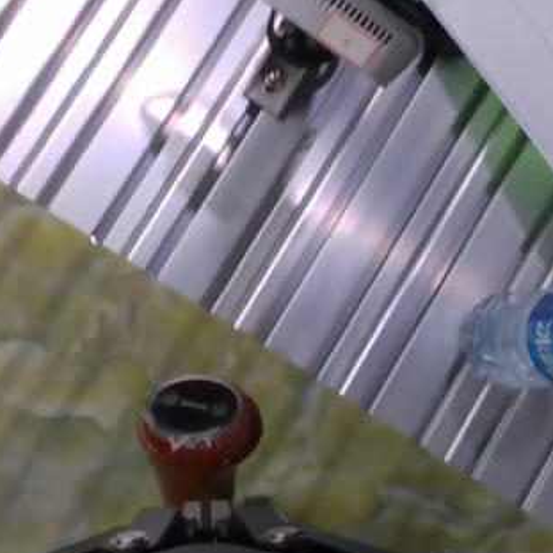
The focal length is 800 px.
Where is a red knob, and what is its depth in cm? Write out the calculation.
Pixel: (200, 424)
Edges: (143, 447), (261, 431)
Span in the image = sqrt((261 - 143)^2 + (447 - 431)^2) = 119 px
Actual span: about 4.2 cm
Distance from the camera = focal length * actual span / span in the image = 800 * 4.2 / 119 = 28.2 cm
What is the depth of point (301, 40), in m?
0.472
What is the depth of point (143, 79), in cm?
50.7
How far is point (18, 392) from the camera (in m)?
0.485
